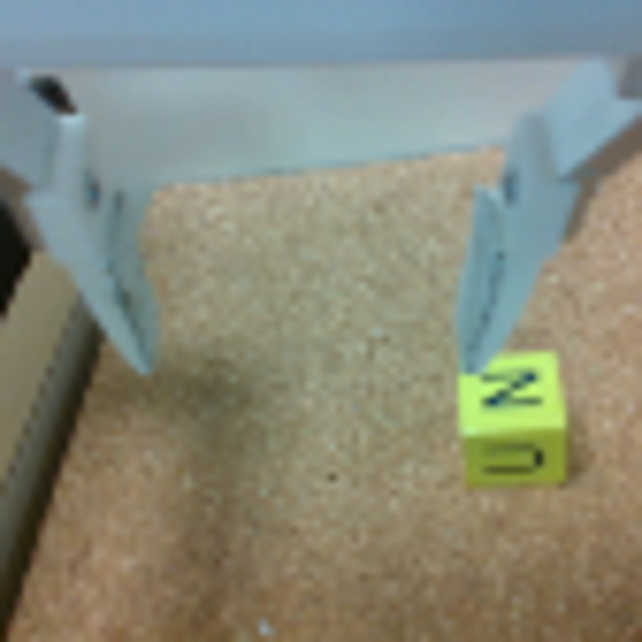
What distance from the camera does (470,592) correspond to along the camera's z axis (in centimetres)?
26.9

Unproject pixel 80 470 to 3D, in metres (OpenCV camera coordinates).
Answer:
(-0.102, 0.061, 0.332)

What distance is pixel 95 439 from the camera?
342mm

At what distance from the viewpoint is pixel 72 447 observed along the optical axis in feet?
1.12

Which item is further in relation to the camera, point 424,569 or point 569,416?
point 569,416

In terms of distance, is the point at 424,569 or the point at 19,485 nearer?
the point at 424,569

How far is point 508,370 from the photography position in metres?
0.28

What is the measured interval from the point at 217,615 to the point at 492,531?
0.10m

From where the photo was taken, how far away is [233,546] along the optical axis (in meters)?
0.30

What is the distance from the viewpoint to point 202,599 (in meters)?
0.28

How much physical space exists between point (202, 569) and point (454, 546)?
0.09 metres

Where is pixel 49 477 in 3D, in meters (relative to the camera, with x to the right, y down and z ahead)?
(-0.121, 0.068, 0.352)

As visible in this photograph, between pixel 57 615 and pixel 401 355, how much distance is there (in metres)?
0.17

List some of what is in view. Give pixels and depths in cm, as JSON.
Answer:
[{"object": "yellow block", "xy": [508, 424], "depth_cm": 27.2}]

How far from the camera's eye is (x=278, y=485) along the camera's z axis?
1.019 ft

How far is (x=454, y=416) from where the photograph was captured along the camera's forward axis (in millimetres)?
318

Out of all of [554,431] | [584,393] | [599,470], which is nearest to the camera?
[554,431]

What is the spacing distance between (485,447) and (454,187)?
180 millimetres
